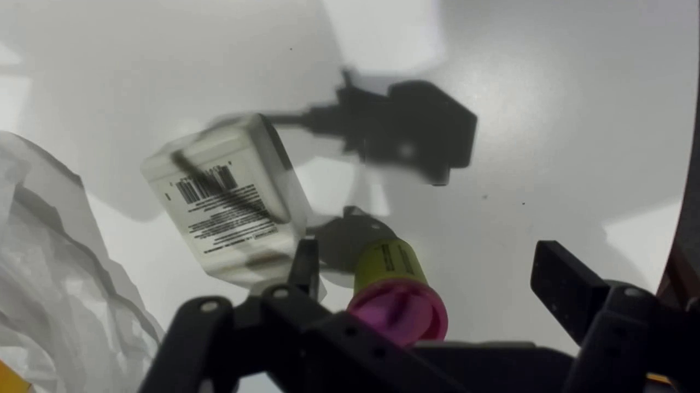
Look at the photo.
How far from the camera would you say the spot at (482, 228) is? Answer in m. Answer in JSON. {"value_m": 0.242}
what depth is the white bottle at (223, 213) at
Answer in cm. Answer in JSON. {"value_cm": 19.3}
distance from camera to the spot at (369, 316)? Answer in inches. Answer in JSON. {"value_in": 8.1}
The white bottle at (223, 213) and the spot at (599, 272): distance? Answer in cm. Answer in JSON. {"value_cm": 23.3}
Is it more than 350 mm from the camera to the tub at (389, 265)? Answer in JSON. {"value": false}
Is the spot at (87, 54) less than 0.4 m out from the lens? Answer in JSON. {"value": true}
